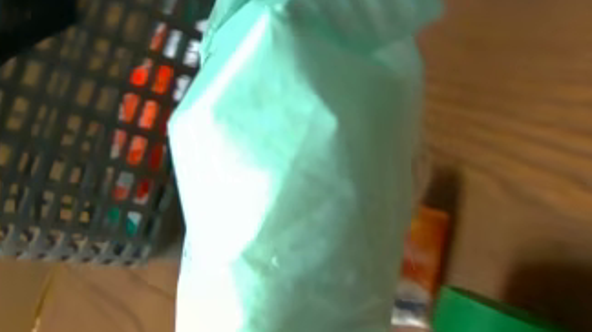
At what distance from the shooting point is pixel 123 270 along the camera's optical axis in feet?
2.463

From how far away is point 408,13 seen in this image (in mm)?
88

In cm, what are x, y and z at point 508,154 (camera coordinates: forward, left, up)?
(35.9, -12.9, 0.7)

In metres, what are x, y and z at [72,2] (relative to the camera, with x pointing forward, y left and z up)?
(0.250, 0.095, 0.070)

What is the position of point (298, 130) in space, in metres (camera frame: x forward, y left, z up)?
(0.070, 0.000, 0.004)

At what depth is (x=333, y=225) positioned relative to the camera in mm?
70

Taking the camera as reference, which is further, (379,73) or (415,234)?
(415,234)

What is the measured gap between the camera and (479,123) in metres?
0.383

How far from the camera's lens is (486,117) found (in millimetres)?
379

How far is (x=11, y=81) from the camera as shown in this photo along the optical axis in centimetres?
48.2

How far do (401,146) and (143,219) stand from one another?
1.770 ft

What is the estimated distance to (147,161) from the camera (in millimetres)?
574

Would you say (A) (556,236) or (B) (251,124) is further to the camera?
(A) (556,236)

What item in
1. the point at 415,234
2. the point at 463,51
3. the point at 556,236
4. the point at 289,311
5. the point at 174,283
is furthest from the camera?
the point at 174,283

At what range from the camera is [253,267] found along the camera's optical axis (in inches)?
2.65

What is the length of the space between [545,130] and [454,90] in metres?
0.079

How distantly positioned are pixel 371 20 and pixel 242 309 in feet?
0.143

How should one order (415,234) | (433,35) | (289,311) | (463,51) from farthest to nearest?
1. (433,35)
2. (463,51)
3. (415,234)
4. (289,311)

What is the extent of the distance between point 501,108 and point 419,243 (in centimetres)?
9.9

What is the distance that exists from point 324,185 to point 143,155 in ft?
1.715

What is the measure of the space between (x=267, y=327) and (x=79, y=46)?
49.7cm

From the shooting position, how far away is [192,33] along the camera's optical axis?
573 mm

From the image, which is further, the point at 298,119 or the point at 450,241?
the point at 450,241
